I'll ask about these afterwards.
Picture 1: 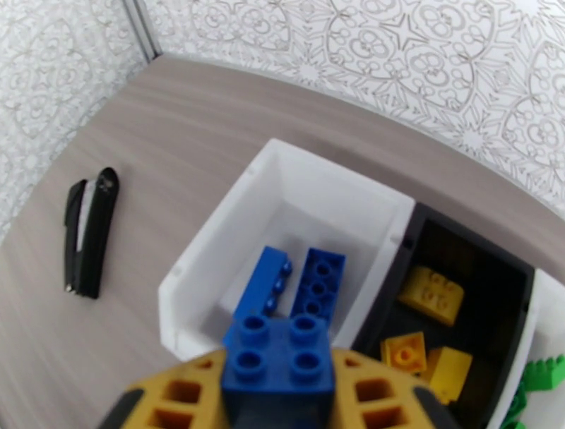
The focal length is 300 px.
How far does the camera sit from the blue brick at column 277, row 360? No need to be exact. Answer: approx. 77mm
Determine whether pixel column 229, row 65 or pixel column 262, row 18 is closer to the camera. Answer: pixel column 262, row 18
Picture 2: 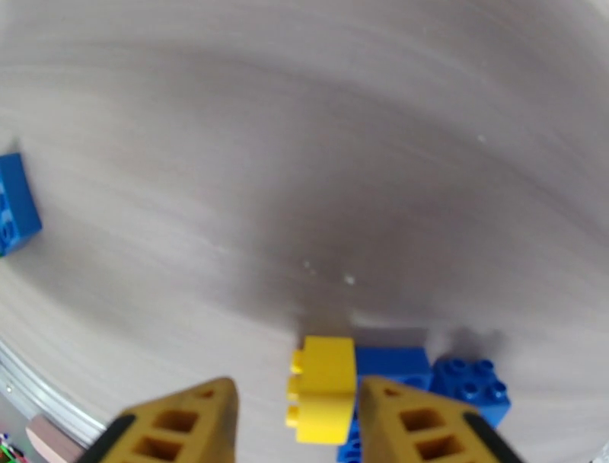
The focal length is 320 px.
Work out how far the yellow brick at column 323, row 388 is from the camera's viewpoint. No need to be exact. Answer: approx. 94mm
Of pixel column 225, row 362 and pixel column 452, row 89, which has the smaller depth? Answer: pixel column 452, row 89
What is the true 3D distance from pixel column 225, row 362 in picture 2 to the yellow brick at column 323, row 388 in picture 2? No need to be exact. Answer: approx. 57mm
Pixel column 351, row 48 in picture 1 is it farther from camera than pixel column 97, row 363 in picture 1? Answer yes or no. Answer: yes
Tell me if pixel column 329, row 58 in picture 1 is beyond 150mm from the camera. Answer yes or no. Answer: yes
